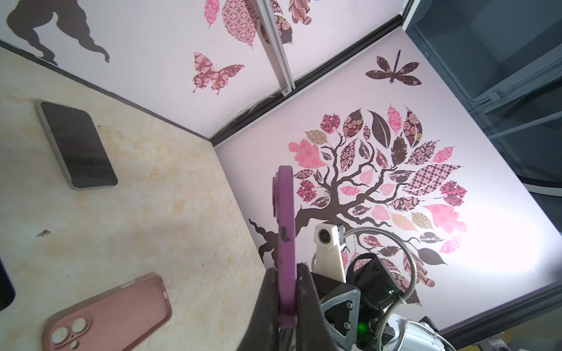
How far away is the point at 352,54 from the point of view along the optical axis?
0.84 meters

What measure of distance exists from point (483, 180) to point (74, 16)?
1177mm

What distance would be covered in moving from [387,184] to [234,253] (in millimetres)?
602

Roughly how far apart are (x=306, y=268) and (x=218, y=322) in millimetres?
455

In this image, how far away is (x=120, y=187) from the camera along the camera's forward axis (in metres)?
0.37

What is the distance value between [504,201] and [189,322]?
994 millimetres

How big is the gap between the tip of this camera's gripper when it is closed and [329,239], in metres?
0.23

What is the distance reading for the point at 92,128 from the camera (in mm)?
364

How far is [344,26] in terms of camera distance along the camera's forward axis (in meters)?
0.72

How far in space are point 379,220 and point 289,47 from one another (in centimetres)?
67.8

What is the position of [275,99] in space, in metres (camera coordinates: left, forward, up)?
(0.039, 0.881, 0.286)

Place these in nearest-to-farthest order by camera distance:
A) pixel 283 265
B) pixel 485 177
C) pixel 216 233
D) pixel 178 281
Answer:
pixel 283 265 → pixel 178 281 → pixel 216 233 → pixel 485 177

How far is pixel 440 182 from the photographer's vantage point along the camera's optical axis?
2.364ft

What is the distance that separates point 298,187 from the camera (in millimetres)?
830

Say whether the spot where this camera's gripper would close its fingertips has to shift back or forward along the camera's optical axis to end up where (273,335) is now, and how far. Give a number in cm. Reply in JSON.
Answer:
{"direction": "back", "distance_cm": 3.4}

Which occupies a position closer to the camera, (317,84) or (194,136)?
(194,136)

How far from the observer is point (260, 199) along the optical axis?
0.85m

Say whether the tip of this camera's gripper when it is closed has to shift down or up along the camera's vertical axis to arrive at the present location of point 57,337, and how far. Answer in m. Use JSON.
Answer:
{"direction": "down", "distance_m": 0.126}

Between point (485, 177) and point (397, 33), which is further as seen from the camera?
point (397, 33)

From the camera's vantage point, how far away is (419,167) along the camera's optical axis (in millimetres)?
742

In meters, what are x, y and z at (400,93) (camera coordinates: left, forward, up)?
(-0.469, 0.792, 0.280)

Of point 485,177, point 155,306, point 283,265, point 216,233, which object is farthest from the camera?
point 485,177

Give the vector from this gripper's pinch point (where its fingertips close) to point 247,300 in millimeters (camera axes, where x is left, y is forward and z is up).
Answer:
(103, 455, -298)

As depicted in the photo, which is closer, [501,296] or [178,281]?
[178,281]

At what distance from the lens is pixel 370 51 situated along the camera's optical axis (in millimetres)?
842

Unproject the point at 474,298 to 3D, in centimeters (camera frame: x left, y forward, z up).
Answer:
(-63.8, 65.9, -41.4)

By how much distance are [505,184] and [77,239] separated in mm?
1128
